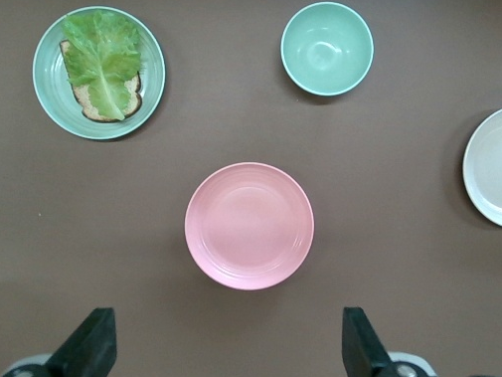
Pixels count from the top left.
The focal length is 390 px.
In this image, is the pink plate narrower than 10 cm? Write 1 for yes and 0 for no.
0
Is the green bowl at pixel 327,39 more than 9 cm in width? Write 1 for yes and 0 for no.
1
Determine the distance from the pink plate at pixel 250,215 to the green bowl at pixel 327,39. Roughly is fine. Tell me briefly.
roughly 30 cm
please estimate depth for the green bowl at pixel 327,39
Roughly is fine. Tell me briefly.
Maybe 60 cm.
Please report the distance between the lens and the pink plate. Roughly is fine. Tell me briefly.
62 cm, roughly.
